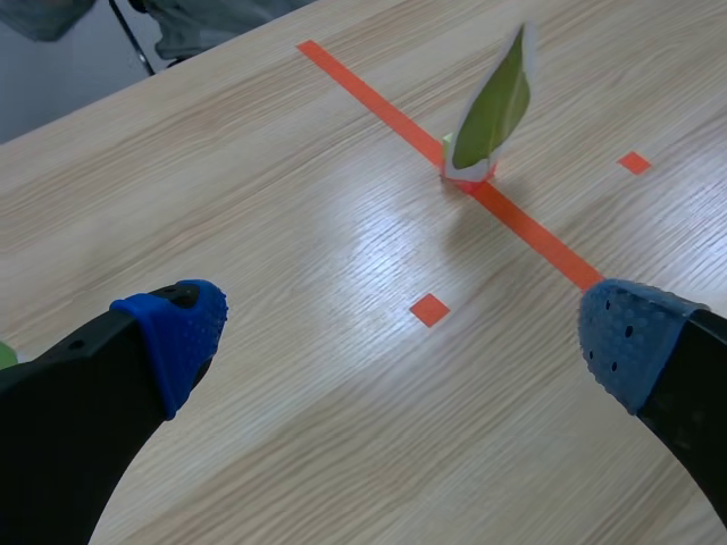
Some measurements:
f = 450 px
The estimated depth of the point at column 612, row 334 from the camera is 0.094 metres.
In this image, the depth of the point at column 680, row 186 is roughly 0.346 metres.
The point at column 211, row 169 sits 0.391 metres from the camera.
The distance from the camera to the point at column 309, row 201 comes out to 0.365 metres.
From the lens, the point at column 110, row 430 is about 0.077 metres away.
